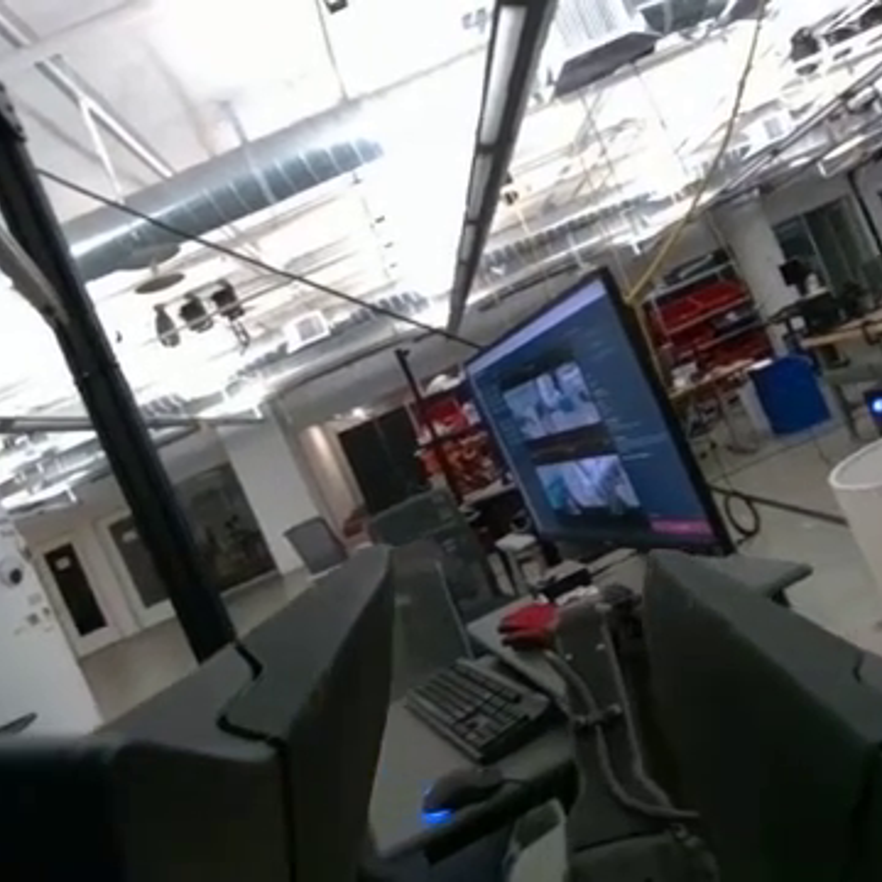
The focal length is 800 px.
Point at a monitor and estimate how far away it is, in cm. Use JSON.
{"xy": [569, 393], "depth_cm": 128.6}
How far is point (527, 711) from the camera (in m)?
1.286
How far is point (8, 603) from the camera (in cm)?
435.9
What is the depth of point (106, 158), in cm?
355.3
